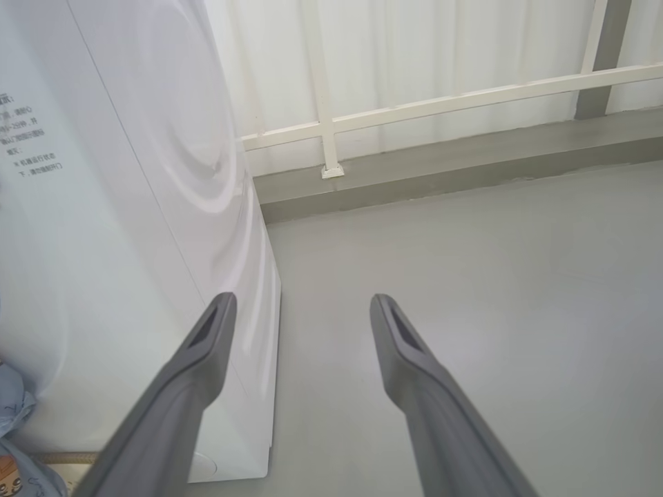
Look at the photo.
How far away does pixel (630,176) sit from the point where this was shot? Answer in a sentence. It's 103.0 centimetres away.
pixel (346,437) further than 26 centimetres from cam Yep
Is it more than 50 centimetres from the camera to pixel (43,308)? Nope
